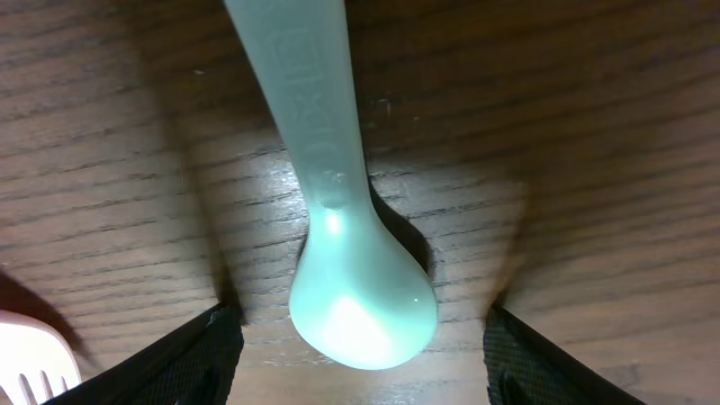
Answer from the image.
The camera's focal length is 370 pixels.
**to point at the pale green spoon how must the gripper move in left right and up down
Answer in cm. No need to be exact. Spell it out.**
right: zero centimetres, then up: two centimetres

